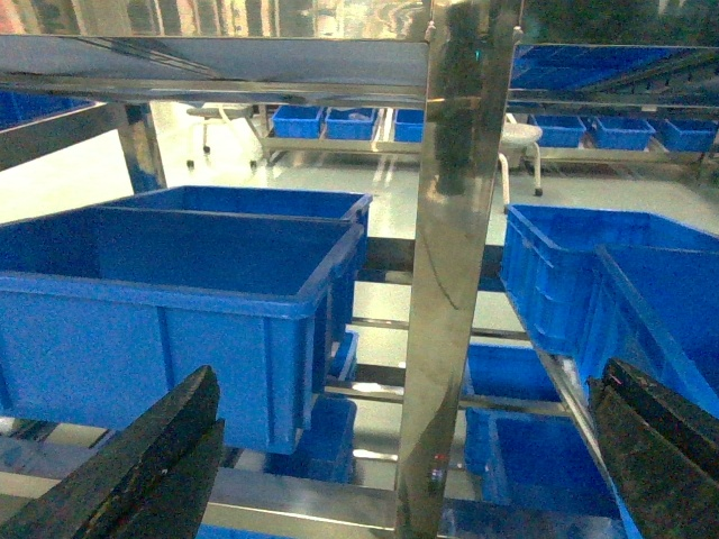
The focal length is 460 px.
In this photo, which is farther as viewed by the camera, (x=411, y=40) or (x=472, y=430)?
(x=472, y=430)

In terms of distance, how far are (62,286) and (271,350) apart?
0.643ft

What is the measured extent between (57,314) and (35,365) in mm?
76

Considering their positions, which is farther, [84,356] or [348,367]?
[348,367]

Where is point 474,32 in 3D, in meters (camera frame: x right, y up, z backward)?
(0.048, 0.112, -0.204)

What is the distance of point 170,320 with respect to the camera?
41.3 cm

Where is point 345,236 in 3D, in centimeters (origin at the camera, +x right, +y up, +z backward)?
(-3.2, 5.9, -61.6)

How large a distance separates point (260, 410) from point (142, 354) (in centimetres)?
12.4

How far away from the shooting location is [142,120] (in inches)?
40.29

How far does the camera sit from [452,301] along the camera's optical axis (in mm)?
268

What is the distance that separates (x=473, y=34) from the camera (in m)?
0.20

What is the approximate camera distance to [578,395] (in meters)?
0.60

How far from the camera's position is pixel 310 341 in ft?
1.43

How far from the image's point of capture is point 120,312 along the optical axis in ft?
1.36

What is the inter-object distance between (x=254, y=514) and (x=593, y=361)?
0.42 m

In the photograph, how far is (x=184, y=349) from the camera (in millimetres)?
424

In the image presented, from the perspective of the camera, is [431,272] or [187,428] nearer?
[187,428]
